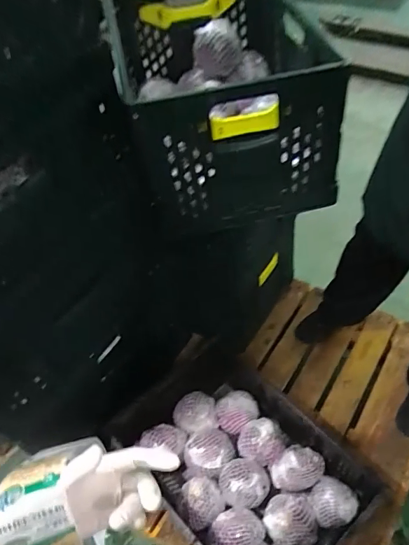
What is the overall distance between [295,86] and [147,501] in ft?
2.283

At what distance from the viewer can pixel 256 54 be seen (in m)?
1.154

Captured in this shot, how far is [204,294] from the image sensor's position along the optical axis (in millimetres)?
1141

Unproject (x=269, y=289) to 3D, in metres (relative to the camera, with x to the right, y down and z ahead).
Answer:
(0.204, 0.055, 1.287)

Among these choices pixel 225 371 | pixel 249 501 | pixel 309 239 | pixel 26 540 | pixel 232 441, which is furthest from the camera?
pixel 309 239

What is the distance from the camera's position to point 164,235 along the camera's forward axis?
3.248 ft

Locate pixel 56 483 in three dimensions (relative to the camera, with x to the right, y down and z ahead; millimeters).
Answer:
(-126, 181, 353)

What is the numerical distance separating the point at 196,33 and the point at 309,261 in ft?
3.872

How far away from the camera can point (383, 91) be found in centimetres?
250.4

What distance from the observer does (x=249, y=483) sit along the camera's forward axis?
990 mm

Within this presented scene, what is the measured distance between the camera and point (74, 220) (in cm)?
96.8

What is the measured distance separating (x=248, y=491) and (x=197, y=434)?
0.203 meters

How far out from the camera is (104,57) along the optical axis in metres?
0.813

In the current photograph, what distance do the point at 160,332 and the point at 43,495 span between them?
2.780 feet

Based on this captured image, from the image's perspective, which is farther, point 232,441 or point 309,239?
point 309,239

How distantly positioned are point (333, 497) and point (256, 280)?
61.1cm

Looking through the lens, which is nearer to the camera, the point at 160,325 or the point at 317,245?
the point at 160,325

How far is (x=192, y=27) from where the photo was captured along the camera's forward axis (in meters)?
1.107

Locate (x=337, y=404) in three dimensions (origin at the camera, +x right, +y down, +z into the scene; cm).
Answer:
(41.4, 41.1, 123.8)

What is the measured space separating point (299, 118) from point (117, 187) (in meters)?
0.375

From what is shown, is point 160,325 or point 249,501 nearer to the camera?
point 249,501

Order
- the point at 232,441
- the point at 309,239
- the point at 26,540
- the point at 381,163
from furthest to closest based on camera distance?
1. the point at 309,239
2. the point at 232,441
3. the point at 381,163
4. the point at 26,540

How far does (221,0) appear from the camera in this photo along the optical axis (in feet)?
3.912
